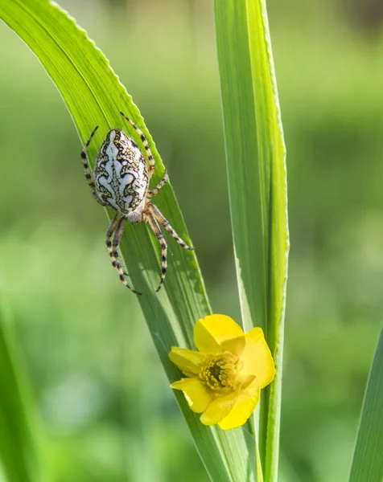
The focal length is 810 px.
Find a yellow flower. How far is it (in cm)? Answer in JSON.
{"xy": [224, 371], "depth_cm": 11.8}
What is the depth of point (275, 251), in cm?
11.6
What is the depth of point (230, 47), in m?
0.116
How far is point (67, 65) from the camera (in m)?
0.112
